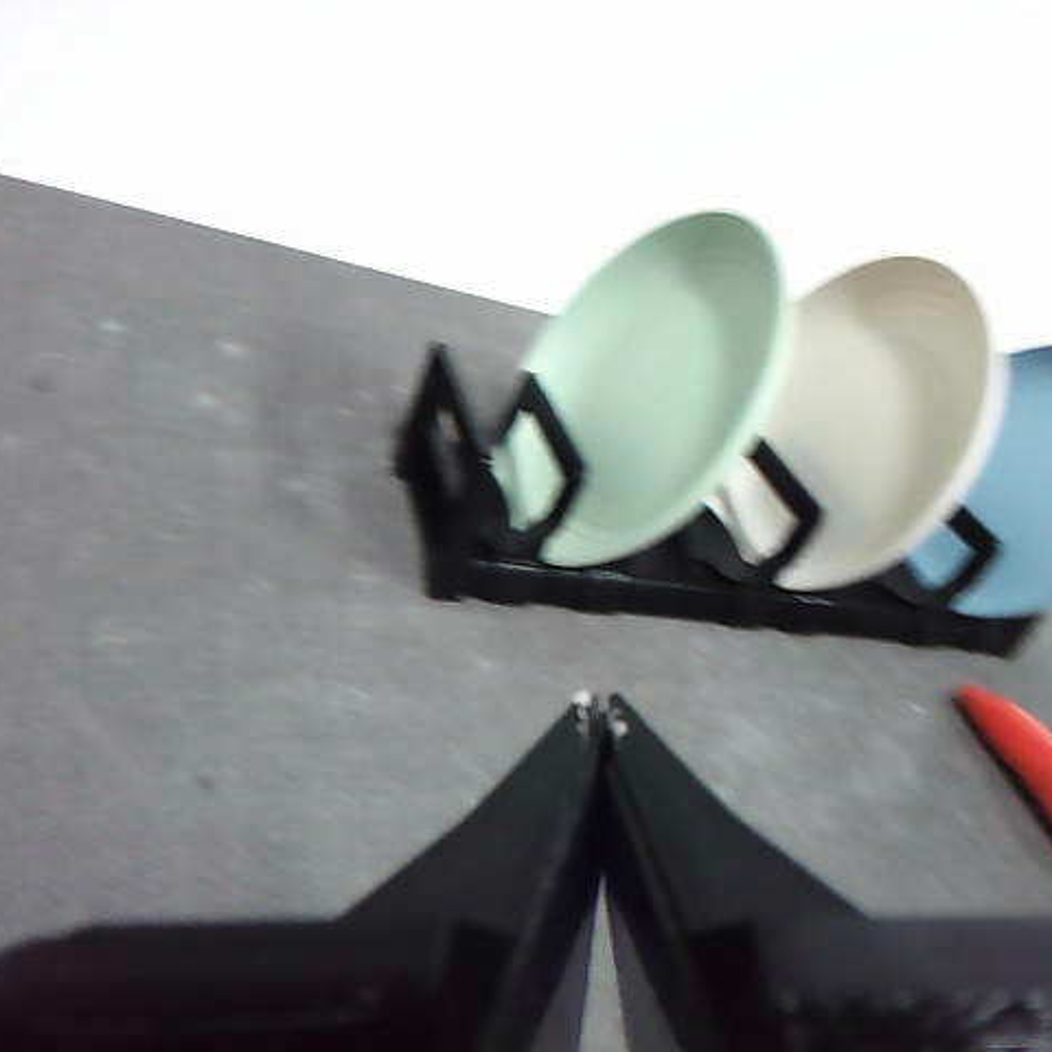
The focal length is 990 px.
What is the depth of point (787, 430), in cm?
65.0
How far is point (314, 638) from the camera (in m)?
0.422
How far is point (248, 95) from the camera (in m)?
0.712
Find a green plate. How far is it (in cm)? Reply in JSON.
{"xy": [660, 384], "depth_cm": 53.9}
